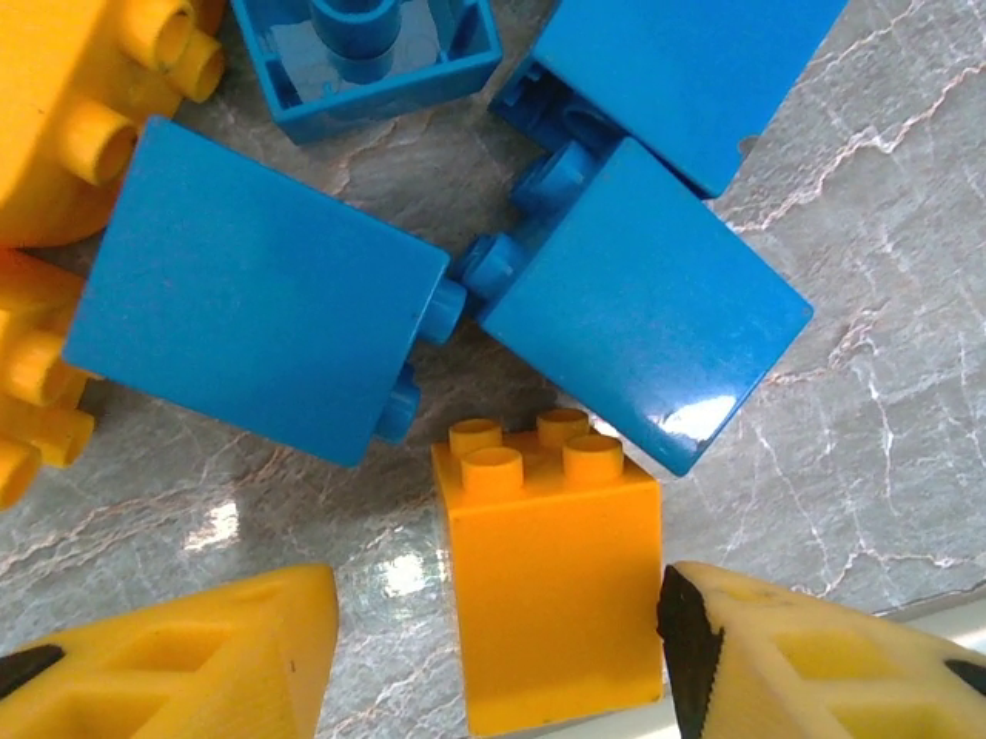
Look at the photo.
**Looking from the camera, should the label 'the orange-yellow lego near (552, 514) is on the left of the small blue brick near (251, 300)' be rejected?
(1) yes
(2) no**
1

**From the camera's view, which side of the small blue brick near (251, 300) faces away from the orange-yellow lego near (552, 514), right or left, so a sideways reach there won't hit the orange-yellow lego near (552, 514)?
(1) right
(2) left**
2

